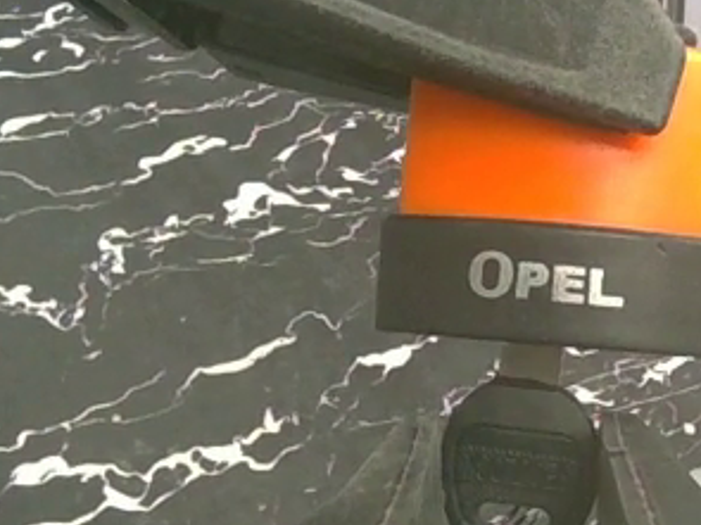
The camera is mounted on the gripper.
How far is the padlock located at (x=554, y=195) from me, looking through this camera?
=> roughly 132 millimeters
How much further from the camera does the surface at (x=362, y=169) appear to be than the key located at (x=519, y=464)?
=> roughly 468 millimeters
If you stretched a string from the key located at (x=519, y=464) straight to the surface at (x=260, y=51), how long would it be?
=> roughly 77 millimeters
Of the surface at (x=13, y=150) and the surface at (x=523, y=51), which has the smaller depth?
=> the surface at (x=523, y=51)
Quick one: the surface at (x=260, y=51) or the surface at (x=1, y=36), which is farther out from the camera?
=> the surface at (x=1, y=36)
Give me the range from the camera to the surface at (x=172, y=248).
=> roughly 539 millimeters
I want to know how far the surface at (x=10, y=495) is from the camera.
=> roughly 429 millimeters
